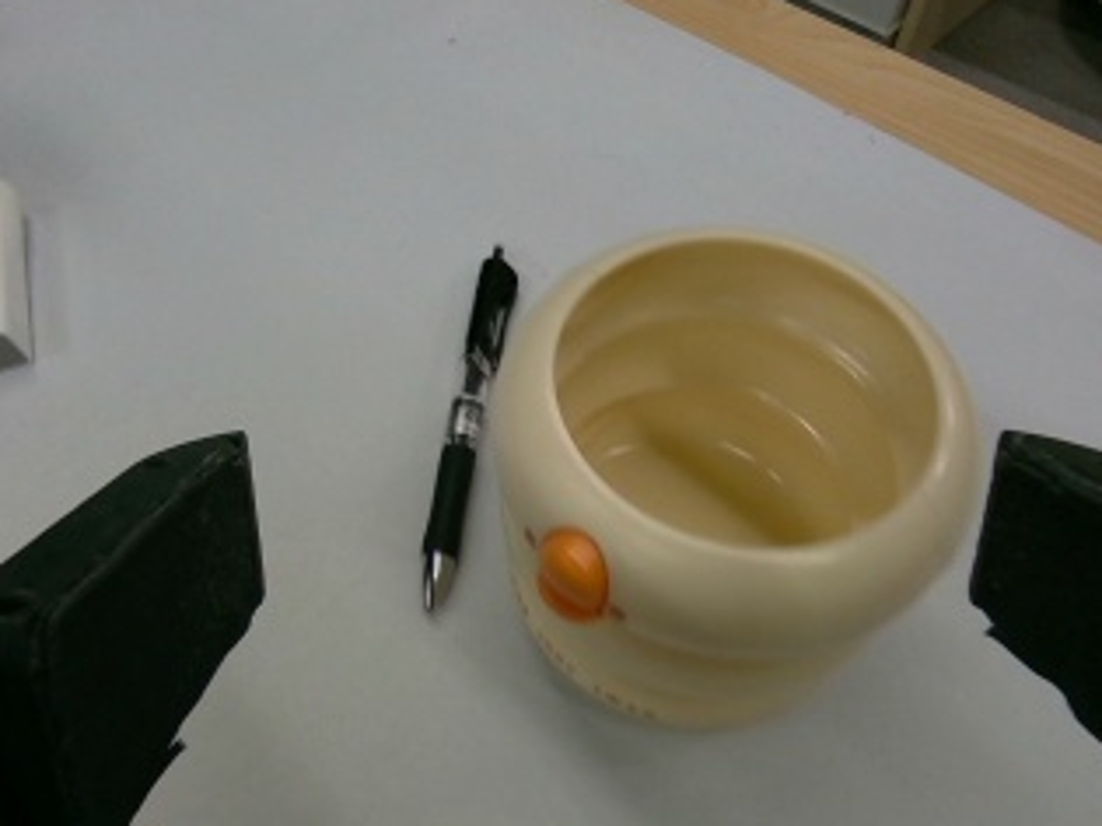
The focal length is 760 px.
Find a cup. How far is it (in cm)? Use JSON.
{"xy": [732, 432], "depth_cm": 23.1}
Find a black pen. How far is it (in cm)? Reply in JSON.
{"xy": [498, 274], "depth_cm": 29.2}
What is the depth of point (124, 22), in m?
0.416
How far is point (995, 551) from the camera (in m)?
0.085
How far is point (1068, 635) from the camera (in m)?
0.077
